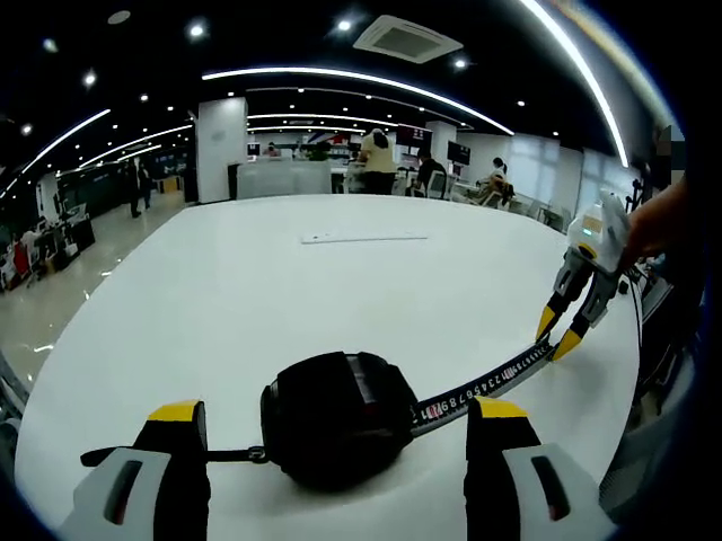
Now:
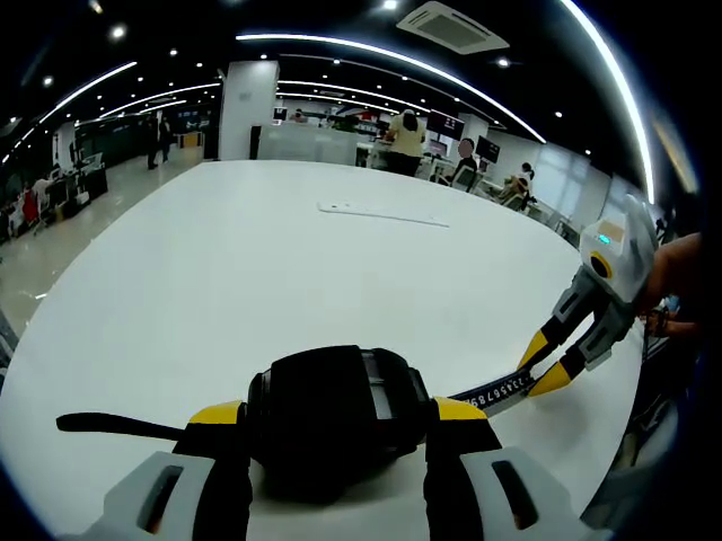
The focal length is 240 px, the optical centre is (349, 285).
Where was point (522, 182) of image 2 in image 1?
[499, 179]
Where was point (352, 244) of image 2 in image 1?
[338, 270]
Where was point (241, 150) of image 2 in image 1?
[221, 190]
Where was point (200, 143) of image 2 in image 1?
[179, 187]
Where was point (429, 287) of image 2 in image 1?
[415, 299]
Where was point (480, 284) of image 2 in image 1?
[464, 287]
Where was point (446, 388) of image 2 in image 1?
[441, 385]
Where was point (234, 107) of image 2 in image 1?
[208, 148]
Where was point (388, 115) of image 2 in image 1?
[358, 136]
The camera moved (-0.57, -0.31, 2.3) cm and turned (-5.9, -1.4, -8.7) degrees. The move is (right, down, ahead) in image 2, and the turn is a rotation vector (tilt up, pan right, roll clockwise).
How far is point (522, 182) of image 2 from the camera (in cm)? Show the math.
Match in image 1: (499, 179)
Lens distortion: too large to triangulate
Depth ≈ 274.3 cm
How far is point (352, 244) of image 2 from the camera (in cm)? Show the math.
Match in image 1: (338, 270)
Lens distortion: small
Without the rotation = (338, 270) rotated by (5.9, 1.4, 8.7) degrees = (348, 244)
Parallax in x = 348 - 352 = -4 px, too small to triangulate
Depth ≈ 34.6 cm
